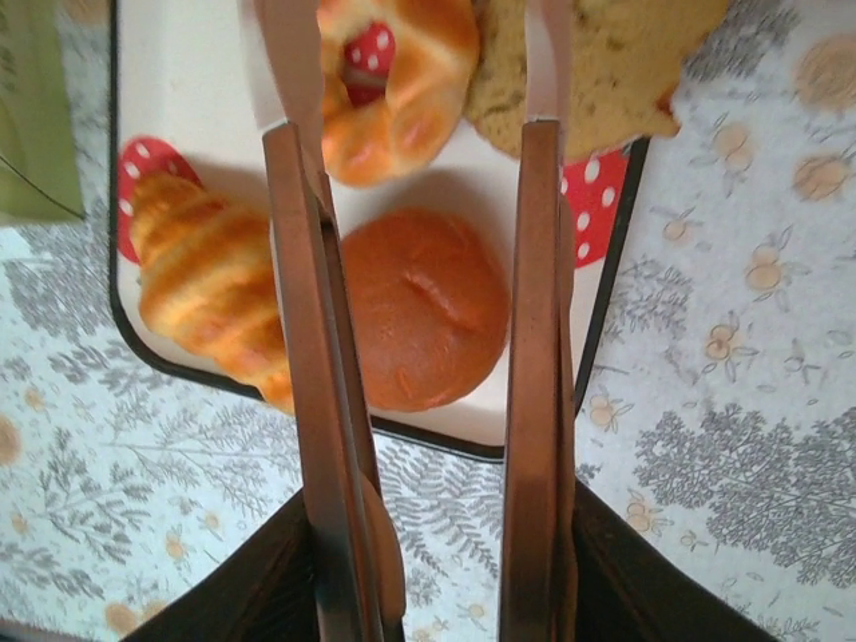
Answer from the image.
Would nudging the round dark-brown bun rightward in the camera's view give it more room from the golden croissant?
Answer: Yes
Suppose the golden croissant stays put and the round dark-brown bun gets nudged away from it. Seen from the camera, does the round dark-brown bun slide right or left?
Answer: Right
